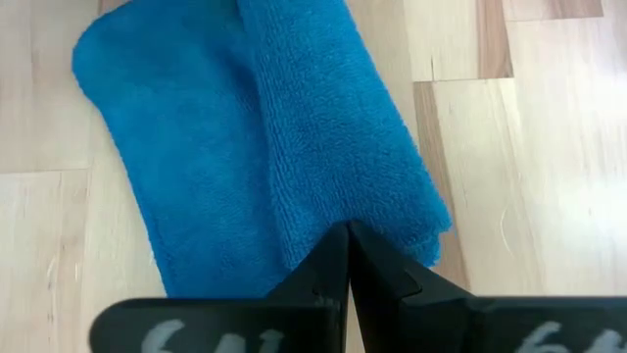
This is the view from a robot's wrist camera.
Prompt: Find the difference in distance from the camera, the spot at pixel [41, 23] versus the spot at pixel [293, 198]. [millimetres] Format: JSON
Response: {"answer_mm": 21}

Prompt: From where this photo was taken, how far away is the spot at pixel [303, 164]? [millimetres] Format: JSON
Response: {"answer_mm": 115}

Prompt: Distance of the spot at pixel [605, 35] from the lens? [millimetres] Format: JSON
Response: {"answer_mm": 135}

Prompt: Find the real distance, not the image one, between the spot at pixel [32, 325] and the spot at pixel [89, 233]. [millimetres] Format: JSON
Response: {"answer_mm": 38}

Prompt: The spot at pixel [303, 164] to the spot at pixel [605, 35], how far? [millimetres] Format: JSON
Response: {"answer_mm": 142}

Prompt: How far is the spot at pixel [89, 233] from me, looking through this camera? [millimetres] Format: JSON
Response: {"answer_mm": 122}

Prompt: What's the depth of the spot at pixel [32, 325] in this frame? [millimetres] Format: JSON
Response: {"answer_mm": 117}

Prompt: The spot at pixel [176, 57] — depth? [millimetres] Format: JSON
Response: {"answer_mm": 129}

